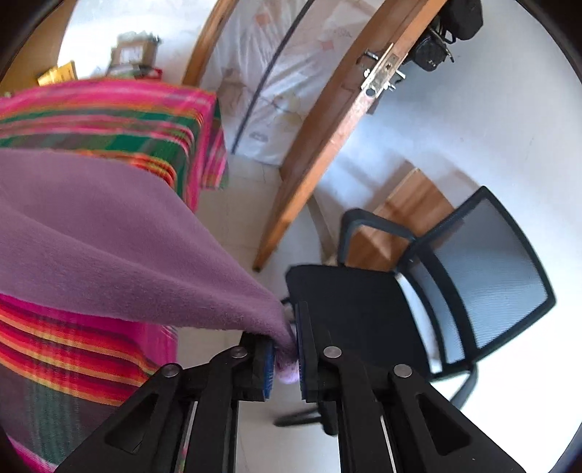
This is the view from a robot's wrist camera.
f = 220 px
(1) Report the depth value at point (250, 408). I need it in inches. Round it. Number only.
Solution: 24
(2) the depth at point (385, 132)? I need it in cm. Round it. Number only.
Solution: 95
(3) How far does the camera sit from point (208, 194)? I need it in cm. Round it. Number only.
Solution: 118
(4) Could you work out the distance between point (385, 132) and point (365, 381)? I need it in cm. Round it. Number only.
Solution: 118
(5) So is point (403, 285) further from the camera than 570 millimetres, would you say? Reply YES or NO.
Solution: YES
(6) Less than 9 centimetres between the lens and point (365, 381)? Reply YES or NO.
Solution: YES
